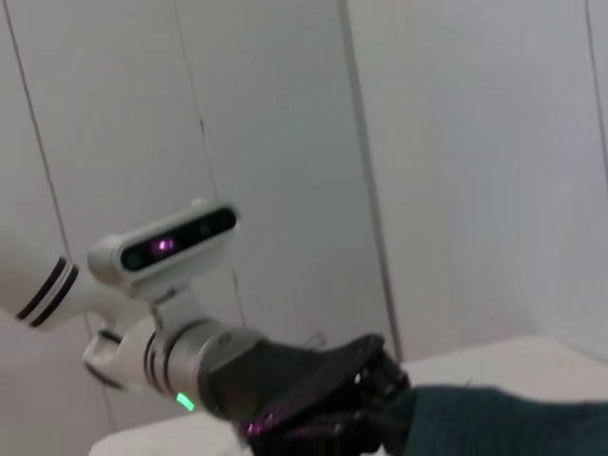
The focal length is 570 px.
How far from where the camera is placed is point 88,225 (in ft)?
3.678

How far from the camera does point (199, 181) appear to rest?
1.130 metres

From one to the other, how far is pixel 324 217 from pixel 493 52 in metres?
0.569

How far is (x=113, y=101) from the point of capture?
108.9 centimetres

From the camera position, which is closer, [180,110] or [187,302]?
[187,302]

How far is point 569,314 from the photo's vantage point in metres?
0.621

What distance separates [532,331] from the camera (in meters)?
0.701

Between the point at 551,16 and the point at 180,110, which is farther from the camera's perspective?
the point at 180,110

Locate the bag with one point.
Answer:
(503, 418)

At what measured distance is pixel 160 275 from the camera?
0.319m

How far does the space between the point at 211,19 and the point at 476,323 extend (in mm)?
732

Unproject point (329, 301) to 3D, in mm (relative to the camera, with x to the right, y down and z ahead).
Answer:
(39, 151, 1201)

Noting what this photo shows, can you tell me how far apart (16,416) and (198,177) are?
2.227 feet

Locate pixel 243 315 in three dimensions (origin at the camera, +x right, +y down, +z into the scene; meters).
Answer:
(-0.139, 0.179, 1.195)

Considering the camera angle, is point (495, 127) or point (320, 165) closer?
point (495, 127)

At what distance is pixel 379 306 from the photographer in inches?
47.46

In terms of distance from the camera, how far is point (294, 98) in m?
1.124

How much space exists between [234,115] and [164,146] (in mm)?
146
